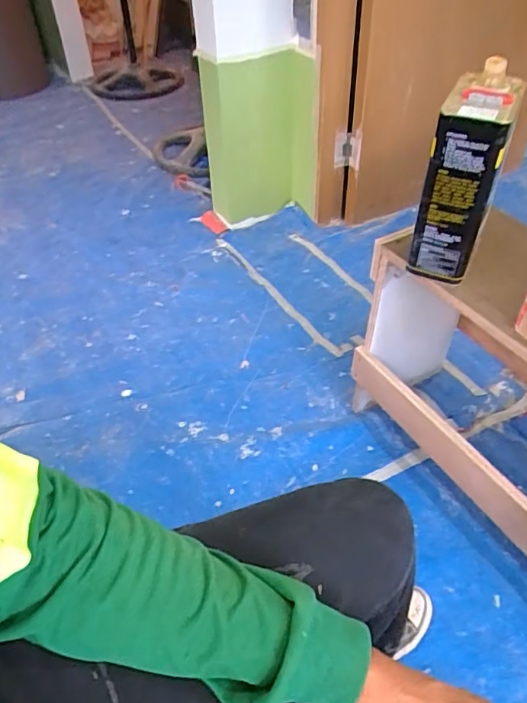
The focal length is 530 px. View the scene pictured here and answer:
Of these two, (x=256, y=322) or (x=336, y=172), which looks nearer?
(x=256, y=322)

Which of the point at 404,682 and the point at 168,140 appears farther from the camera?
the point at 168,140

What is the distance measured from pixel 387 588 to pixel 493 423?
0.794m

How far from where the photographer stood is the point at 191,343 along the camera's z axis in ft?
4.510

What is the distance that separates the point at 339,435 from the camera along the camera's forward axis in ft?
3.724

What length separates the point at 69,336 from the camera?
1380mm

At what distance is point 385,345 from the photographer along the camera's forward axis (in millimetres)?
1074

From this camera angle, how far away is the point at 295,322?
4.495 ft

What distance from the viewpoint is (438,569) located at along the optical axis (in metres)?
0.930

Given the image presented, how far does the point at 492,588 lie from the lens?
0.890 meters

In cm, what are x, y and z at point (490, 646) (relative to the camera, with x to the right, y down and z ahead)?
(35.1, 45.7, 82.8)

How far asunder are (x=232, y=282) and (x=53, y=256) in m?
0.618

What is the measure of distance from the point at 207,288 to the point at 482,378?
0.754 meters

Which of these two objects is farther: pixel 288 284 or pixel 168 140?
pixel 168 140

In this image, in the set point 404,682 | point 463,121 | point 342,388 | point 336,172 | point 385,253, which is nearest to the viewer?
point 404,682

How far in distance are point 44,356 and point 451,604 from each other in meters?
1.068

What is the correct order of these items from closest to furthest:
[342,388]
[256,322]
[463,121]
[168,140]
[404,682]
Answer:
[404,682], [463,121], [342,388], [256,322], [168,140]

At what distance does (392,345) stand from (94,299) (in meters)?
0.887

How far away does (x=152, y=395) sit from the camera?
1.237m

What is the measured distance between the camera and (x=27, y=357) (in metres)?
1.357

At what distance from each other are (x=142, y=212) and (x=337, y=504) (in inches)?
61.30

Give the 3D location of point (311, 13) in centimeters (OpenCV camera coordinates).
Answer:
(11.0, -77.3, 122.1)

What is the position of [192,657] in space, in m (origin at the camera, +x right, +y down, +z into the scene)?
(-0.047, 0.204, 0.356)
